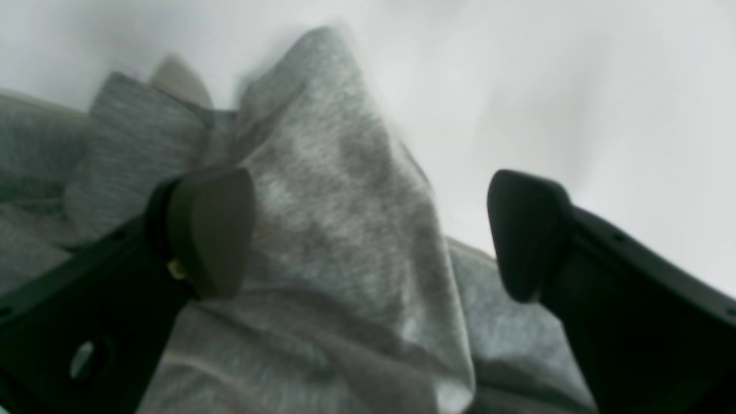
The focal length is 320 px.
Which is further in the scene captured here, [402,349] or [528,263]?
[402,349]

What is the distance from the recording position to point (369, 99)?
0.545 feet

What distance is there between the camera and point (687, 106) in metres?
0.177

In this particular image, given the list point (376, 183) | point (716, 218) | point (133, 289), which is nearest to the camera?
point (133, 289)

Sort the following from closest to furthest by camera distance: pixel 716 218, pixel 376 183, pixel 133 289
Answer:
pixel 133 289
pixel 376 183
pixel 716 218

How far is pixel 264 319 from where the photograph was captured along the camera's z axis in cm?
14.9

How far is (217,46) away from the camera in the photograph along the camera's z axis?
164 mm

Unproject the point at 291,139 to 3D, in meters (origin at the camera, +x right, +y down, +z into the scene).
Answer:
(-0.035, -0.031, 0.144)

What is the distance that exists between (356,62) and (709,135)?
0.683 ft

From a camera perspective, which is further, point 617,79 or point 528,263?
point 617,79

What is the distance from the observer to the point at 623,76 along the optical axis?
0.174 metres

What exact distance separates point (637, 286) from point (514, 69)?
15.2 centimetres

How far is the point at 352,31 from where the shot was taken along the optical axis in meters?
0.166

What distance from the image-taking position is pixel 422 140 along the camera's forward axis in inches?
6.83

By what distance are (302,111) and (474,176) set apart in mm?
99

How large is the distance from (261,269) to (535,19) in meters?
0.189

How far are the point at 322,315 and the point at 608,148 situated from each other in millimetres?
182

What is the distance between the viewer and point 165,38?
0.534ft

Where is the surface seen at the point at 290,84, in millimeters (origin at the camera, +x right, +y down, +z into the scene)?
(-40, -63, 161)

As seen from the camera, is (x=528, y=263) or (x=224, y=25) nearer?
(x=528, y=263)

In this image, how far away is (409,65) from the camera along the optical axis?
0.554 feet

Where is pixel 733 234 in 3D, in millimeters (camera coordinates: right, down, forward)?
(222, 17, 188)

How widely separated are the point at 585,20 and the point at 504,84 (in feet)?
0.182
